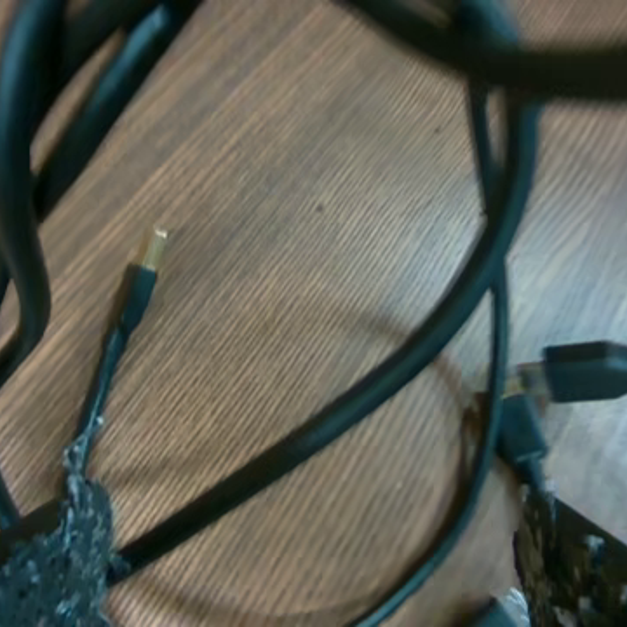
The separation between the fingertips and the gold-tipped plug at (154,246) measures 0.129 m.
